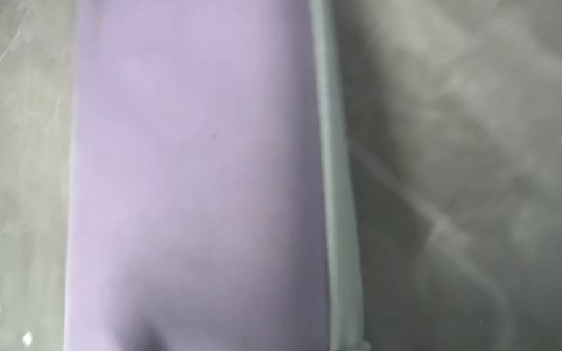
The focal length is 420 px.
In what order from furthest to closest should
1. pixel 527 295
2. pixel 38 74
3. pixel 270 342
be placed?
pixel 38 74 → pixel 527 295 → pixel 270 342

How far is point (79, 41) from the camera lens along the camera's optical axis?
0.121 meters

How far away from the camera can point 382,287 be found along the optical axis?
0.436ft

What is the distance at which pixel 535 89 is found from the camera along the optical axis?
128 millimetres

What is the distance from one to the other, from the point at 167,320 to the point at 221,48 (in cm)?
6.7

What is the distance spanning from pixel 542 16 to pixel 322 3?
2.29 inches

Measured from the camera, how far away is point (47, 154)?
0.545 ft

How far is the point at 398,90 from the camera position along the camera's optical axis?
135 millimetres

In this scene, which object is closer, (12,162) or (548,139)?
(548,139)

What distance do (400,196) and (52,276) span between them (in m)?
0.136

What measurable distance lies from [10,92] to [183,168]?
13.0cm

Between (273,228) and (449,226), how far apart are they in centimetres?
5.5

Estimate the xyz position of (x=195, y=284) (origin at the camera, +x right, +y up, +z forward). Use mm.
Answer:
(-21, -25, 102)

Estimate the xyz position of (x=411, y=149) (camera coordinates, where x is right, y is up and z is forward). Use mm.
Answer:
(36, 8, 133)

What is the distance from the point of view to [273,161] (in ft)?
0.337

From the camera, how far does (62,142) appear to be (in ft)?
0.539

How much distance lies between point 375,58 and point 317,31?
0.099 ft

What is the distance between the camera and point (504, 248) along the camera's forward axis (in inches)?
5.00

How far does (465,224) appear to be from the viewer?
0.129m

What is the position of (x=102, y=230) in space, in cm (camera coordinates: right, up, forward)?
(-5.0, -1.5, 11.0)

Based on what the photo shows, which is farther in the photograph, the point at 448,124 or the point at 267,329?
the point at 448,124

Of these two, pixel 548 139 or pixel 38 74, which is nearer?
pixel 548 139

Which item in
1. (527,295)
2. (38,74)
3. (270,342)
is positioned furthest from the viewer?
(38,74)
